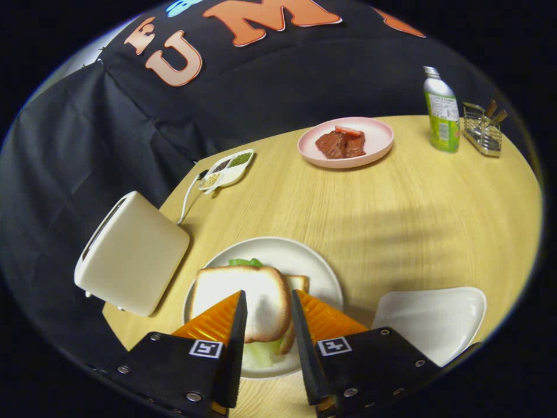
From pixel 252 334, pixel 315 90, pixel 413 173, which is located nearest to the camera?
pixel 252 334

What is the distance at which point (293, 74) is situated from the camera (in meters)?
0.439

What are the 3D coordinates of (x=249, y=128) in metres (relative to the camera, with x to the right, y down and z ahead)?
(-0.114, -0.377, 0.707)

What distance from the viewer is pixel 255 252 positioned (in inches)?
9.81

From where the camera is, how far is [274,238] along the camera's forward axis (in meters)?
0.234

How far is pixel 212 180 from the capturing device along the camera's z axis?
19.22 inches

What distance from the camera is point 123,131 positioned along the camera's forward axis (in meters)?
0.683

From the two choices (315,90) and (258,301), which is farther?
(315,90)

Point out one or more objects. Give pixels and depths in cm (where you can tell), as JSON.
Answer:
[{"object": "greens", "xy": [256, 263]}, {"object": "top bread slice", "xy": [265, 305], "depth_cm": 15.4}]

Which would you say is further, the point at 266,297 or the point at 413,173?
the point at 413,173

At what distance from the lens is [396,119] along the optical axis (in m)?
0.361

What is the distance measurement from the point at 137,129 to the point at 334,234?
1.099 m

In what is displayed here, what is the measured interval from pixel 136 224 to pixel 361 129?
1.614 ft

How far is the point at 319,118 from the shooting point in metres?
0.559

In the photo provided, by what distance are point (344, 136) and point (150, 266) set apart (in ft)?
1.456

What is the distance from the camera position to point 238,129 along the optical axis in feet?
2.395

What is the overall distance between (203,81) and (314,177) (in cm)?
64.6

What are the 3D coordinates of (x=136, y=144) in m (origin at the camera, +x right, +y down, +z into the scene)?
(-0.753, -0.409, 0.757)
